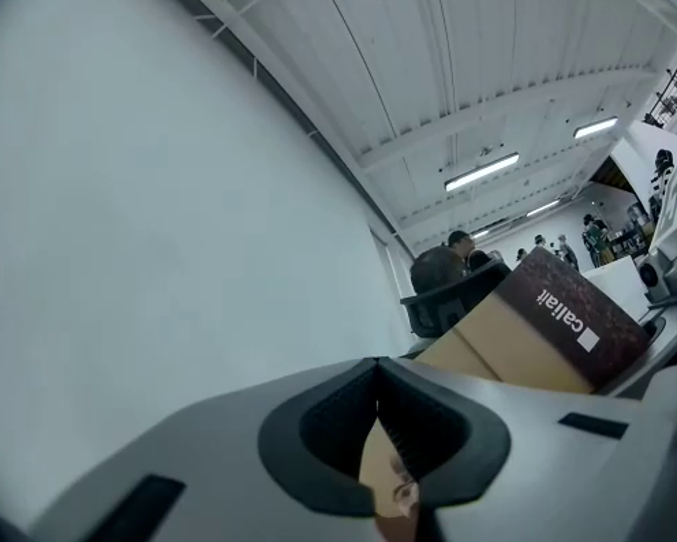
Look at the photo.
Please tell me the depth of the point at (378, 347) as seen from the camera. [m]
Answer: 1.20 meters
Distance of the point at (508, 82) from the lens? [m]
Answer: 1.14 meters
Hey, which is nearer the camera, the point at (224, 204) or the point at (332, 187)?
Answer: the point at (224, 204)
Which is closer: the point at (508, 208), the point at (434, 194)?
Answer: the point at (434, 194)
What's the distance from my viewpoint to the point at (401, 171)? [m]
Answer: 2.29 meters
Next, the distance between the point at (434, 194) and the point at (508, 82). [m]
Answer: 1.87 meters
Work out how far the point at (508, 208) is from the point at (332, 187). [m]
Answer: 4.57 meters
